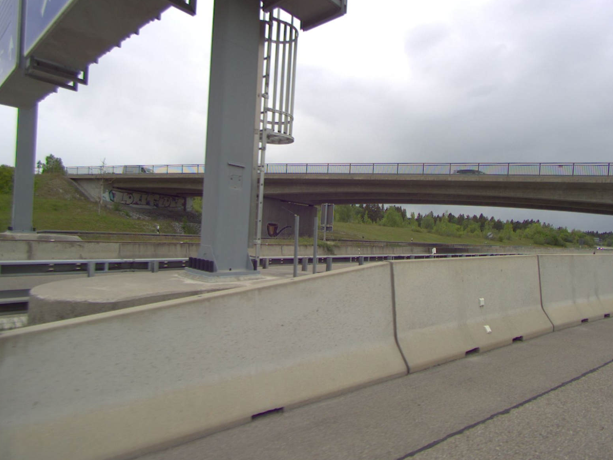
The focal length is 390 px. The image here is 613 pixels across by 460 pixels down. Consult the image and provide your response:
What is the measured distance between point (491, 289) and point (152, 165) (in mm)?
53001

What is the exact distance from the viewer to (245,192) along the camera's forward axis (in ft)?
19.7

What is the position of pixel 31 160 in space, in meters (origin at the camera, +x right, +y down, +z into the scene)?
(-11.63, -2.81, 16.28)

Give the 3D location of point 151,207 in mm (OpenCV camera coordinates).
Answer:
(-24795, -3387, 61658)

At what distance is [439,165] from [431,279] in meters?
35.9

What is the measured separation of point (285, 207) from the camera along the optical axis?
5190 centimetres

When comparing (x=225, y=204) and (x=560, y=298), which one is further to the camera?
(x=560, y=298)

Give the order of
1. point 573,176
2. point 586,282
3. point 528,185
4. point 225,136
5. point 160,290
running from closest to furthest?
1. point 160,290
2. point 225,136
3. point 586,282
4. point 573,176
5. point 528,185

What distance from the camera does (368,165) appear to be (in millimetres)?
40707

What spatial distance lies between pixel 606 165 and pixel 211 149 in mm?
38653

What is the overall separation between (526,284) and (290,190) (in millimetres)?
40785

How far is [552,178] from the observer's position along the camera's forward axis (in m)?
34.4

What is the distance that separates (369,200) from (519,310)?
47557 mm

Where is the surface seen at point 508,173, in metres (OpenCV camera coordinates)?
(18.48, -4.99, 35.79)

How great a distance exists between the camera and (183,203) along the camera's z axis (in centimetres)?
6569

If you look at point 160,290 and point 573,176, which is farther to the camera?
point 573,176

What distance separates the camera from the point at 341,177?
4169 cm

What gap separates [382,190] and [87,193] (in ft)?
142

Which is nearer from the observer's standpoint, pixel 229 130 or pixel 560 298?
pixel 229 130

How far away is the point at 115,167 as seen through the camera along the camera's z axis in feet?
180

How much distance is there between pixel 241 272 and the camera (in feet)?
19.2

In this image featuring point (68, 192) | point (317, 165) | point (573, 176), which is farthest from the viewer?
point (68, 192)

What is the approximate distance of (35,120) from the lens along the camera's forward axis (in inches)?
643
